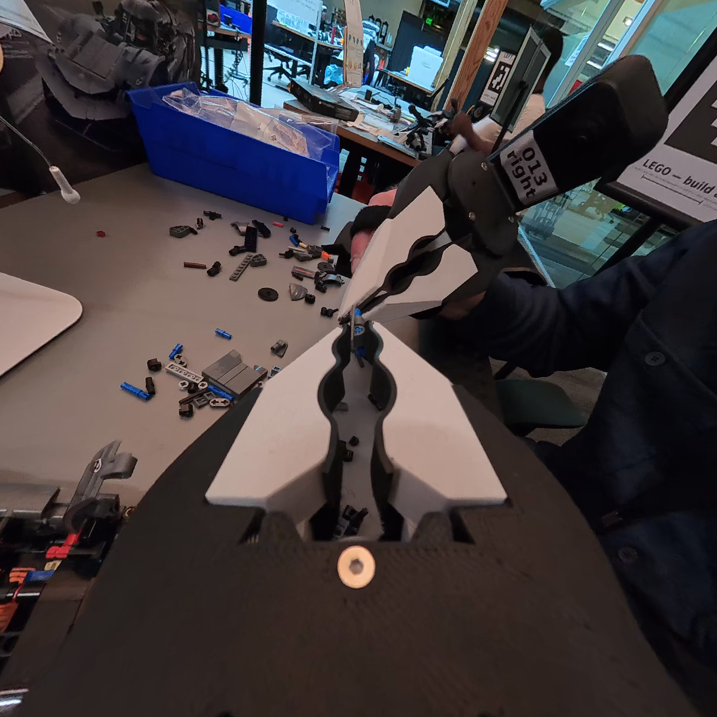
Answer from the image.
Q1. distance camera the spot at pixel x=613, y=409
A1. 30.7 cm

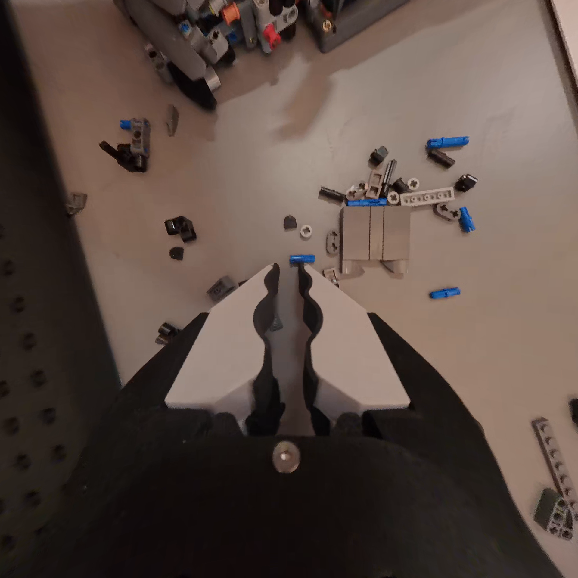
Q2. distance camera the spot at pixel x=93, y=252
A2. 15.9 cm

